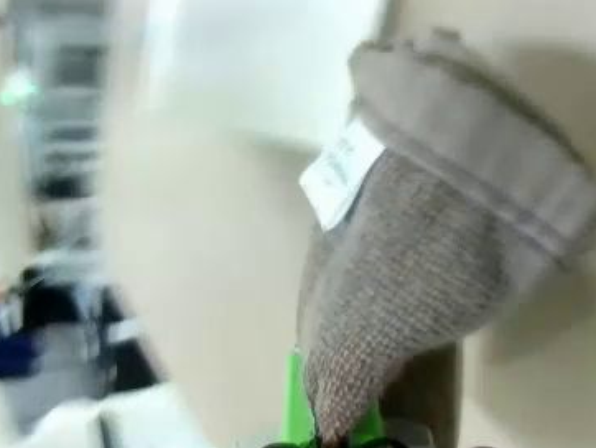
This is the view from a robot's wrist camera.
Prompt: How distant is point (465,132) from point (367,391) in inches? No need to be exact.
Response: ~2 inches.

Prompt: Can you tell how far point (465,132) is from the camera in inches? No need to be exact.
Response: ~5 inches.

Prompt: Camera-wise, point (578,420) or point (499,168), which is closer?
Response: Point (499,168).

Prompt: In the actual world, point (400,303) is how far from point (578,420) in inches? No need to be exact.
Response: ~7 inches.

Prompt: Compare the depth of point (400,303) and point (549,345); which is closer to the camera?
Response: Point (400,303).

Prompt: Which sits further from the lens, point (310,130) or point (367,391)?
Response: Point (310,130).

